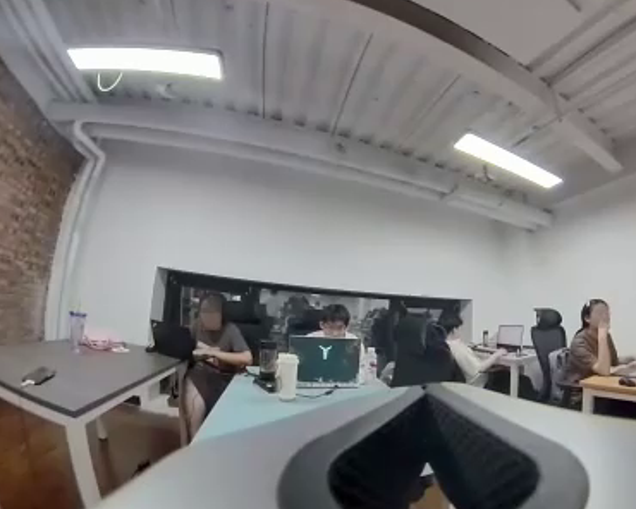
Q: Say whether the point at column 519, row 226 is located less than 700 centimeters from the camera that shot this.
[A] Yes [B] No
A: [A]
